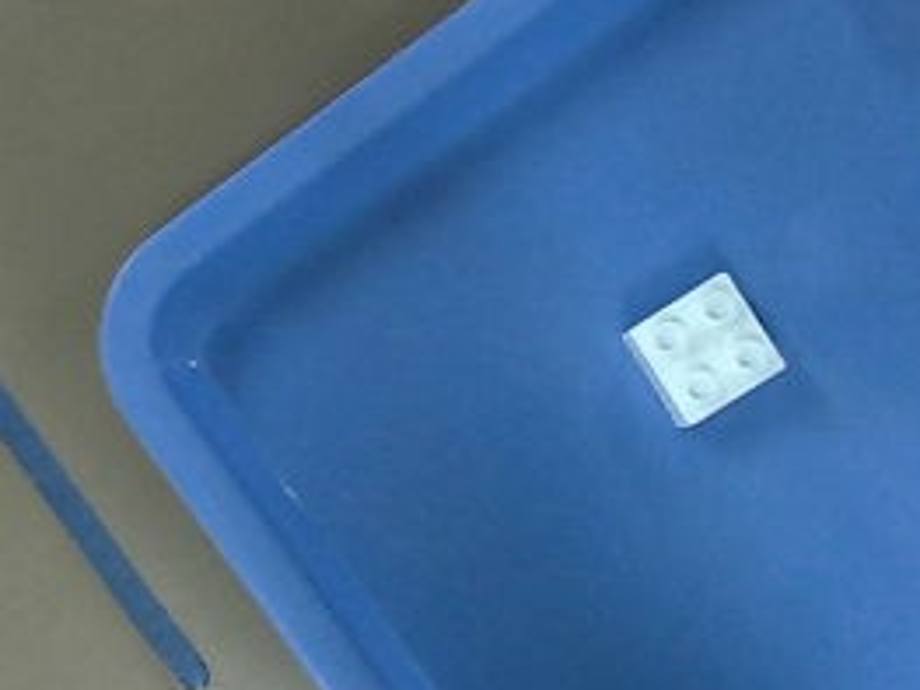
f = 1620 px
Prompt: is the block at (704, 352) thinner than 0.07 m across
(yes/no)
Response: Yes

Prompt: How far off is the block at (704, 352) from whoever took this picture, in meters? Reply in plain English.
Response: It's about 0.478 m away.

